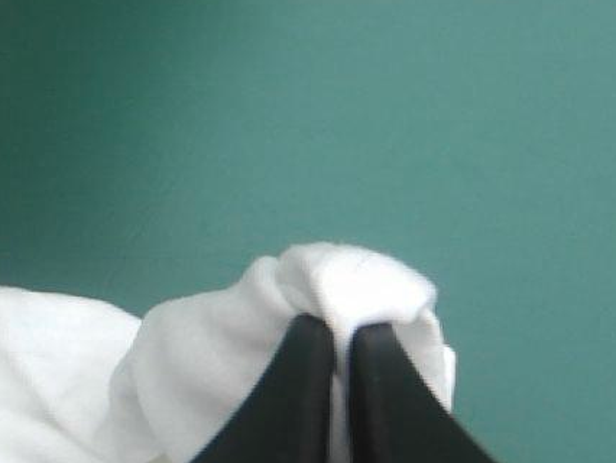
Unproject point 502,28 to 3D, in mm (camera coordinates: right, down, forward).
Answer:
(86, -90, 308)

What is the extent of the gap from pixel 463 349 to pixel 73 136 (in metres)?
0.175

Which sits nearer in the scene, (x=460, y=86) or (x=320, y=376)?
(x=320, y=376)

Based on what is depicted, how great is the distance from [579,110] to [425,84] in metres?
0.067

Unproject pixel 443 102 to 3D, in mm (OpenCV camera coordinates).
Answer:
(57, -55, 299)

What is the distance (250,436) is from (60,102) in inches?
9.49

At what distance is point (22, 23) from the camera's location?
300 millimetres

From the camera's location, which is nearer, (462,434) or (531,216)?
(462,434)

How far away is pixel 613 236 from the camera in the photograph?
288 mm

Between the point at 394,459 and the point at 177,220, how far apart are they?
214mm

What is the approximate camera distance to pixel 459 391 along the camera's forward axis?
10.71 inches

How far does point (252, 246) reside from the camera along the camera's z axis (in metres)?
0.281

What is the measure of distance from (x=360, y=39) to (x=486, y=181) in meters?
0.082

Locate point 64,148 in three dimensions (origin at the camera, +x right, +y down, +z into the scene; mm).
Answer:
(-97, -33, 287)

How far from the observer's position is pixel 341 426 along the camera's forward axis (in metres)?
0.111

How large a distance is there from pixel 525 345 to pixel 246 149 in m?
0.134

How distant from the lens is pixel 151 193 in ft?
0.933

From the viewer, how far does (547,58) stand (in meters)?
0.305

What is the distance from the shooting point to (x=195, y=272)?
0.278 meters

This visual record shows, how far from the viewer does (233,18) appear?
305 millimetres
